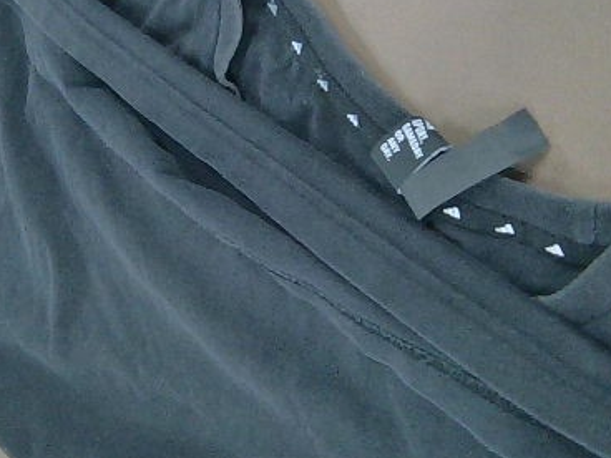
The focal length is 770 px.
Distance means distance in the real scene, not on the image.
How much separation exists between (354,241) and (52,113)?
222 millimetres

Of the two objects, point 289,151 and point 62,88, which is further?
point 62,88

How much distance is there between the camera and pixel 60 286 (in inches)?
17.92

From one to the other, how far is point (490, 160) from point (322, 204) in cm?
6.9

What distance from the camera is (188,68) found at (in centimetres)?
34.8

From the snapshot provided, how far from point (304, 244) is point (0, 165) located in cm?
26.4

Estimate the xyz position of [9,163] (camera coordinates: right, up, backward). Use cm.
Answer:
(-18.2, 4.0, -46.1)

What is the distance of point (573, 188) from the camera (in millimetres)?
262

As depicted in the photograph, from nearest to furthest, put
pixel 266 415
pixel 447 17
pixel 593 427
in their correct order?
pixel 593 427 < pixel 447 17 < pixel 266 415

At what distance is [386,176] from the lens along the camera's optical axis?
0.969 feet

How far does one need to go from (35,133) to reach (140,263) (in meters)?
0.12

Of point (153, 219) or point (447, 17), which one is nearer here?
point (447, 17)

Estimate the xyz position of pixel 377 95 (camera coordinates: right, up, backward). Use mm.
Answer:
(27, 51, -293)

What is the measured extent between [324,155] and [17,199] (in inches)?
9.40

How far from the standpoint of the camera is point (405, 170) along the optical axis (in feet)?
0.95

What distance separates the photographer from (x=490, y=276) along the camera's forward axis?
27.4 centimetres

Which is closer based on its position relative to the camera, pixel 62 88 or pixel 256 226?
pixel 256 226

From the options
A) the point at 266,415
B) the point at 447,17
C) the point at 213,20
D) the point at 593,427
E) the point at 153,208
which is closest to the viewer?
the point at 593,427

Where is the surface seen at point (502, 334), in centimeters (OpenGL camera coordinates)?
(6.7, -3.6, -26.8)

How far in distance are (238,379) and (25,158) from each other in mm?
197

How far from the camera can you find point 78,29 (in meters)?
0.39

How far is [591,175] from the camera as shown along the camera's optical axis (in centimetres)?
25.8

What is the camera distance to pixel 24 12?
42.3cm
